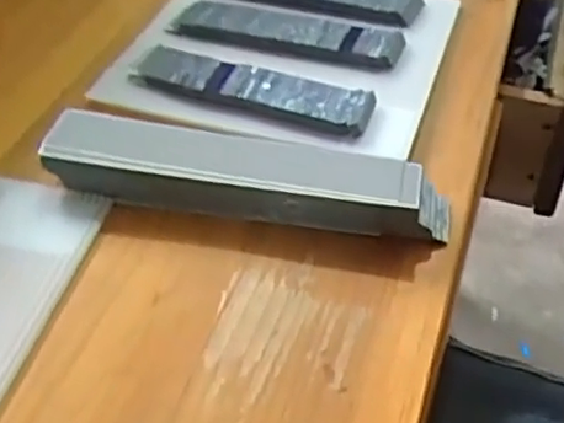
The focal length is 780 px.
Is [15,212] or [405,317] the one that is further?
[15,212]

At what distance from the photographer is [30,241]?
1.043 feet

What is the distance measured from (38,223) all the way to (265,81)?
0.127 metres

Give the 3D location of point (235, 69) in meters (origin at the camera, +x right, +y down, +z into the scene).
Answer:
(-0.023, -0.071, 0.390)

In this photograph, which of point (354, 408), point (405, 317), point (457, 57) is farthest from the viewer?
point (457, 57)

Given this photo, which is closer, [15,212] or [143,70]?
[15,212]

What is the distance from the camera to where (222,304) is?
299 millimetres

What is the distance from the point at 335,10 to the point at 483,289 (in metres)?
0.944

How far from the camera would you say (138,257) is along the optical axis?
0.316 meters

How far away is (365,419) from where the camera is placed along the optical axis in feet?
0.868

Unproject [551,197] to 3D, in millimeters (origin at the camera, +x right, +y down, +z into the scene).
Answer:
(196, -10, 565)

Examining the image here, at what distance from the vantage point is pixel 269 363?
0.918 ft

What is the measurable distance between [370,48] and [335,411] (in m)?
0.208

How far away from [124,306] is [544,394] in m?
0.377

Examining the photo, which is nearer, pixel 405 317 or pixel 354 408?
pixel 354 408

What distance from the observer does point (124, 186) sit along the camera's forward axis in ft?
1.078

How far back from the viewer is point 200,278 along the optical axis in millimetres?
307

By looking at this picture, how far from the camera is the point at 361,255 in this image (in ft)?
1.046

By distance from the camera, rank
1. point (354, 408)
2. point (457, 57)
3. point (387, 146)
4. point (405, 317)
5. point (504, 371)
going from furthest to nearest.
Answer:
point (504, 371)
point (457, 57)
point (387, 146)
point (405, 317)
point (354, 408)

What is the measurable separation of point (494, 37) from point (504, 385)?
27.2 cm

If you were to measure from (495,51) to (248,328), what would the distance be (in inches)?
9.20

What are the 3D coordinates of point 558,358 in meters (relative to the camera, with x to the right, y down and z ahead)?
(0.438, 0.233, 1.236)

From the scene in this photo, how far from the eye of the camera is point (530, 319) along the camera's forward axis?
1281 millimetres
